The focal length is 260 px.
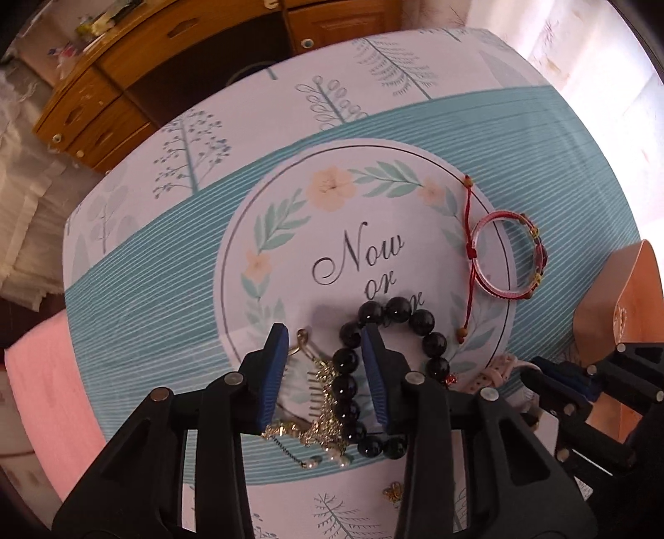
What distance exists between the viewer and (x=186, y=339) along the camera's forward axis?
160 millimetres

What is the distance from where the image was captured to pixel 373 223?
6.26 inches

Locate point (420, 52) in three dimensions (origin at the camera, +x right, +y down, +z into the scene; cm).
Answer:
(10.0, -21.8, 18.8)

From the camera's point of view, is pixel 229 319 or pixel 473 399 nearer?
pixel 473 399

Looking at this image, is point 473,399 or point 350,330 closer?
point 473,399

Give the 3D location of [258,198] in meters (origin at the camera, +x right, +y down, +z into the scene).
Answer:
(-0.047, -0.044, 0.173)

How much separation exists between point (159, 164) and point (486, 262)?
290 millimetres

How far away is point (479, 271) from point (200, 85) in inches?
33.25

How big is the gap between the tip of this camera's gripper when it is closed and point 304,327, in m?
0.026

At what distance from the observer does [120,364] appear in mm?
164

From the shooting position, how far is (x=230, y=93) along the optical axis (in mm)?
203

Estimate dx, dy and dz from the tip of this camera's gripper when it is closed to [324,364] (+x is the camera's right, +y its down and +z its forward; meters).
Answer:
(0.000, 0.028, 0.014)

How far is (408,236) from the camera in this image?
0.154m

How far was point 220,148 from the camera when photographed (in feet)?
0.617

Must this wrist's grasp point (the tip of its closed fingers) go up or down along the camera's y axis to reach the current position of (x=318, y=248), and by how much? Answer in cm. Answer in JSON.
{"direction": "up", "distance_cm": 4.2}

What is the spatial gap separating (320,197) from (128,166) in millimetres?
229

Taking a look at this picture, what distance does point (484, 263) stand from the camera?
145 millimetres

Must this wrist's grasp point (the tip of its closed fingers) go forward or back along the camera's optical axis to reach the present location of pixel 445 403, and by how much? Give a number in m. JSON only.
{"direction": "back", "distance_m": 0.069}

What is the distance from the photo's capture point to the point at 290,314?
15.5 centimetres

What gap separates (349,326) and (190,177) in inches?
6.81

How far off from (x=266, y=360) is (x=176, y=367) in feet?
0.391

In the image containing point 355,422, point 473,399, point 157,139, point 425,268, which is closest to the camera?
point 473,399

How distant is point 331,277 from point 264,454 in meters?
0.137

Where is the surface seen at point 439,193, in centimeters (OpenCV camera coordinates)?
(7.8, -4.5, 15.7)

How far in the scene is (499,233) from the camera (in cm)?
14.7

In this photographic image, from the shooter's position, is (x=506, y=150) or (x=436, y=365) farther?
(x=506, y=150)

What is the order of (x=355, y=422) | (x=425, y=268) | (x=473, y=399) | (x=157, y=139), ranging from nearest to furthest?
(x=473, y=399), (x=355, y=422), (x=425, y=268), (x=157, y=139)
